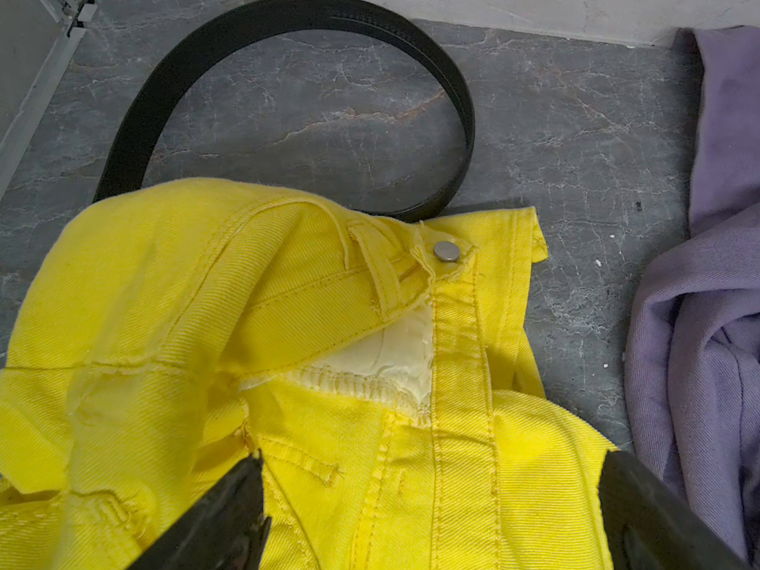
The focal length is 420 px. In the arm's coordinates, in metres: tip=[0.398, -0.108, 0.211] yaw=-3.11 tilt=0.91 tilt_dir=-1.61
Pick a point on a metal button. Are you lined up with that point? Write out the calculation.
Metal button: at (447, 252)
Spot straight below the gripper: (416, 470)
Error right in the image ≈ 0.016 m
Error up in the image ≈ 0.110 m
Image right, in the arm's axes = (cos(yaw), sin(yaw)) = (cos(-3.11), sin(-3.11)) = (-1.000, -0.032)
Image up, in the arm's axes = (-sin(yaw), cos(yaw)) = (0.032, -1.000)
Move = error right * image right + error up * image up = 0.016 * (-1.000, -0.032) + 0.110 * (0.032, -1.000) = (-0.012, -0.111) m
Target = tip + move = (0.398, -0.108) + (-0.012, -0.111) = (0.386, -0.219) m
Distance to move = sqrt((-0.012)^2 + (-0.111)^2) = 0.112 m
Lined up (within 0.02 m)? 0.112 >= 0.02, so no
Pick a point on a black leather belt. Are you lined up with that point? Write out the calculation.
Black leather belt: at (282, 14)
Spot straight below the gripper: (416, 470)
Error right in the image ≈ -0.127 m
Error up in the image ≈ 0.351 m
Image right, in the arm's axes = (cos(yaw), sin(yaw)) = (cos(-3.11), sin(-3.11)) = (-1.000, -0.032)
Image up, in the arm's axes = (-sin(yaw), cos(yaw)) = (0.032, -1.000)
Move = error right * image right + error up * image up = -0.127 * (-1.000, -0.032) + 0.351 * (0.032, -1.000) = (0.138, -0.347) m
Target = tip + move = (0.398, -0.108) + (0.138, -0.347) = (0.536, -0.455) m
Distance to move = sqrt(0.138^2 + (-0.347)^2) = 0.373 m
Lined up (within 0.02 m)? 0.373 >= 0.02, so no
